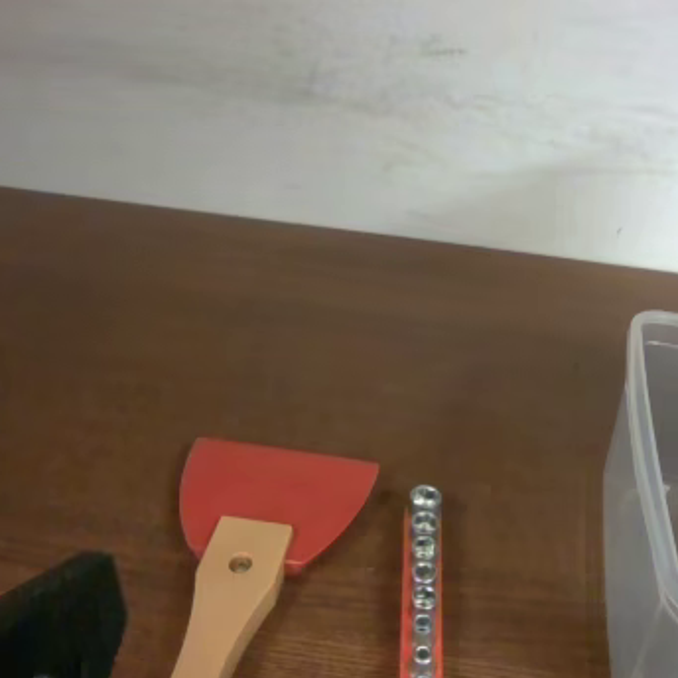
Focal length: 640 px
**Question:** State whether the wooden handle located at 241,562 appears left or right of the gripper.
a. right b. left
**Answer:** b

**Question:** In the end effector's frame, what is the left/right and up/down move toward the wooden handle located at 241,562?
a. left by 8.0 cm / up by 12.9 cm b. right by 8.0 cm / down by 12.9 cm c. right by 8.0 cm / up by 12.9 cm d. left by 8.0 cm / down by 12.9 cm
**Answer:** d

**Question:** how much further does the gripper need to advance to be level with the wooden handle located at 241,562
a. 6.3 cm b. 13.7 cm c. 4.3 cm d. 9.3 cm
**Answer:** b

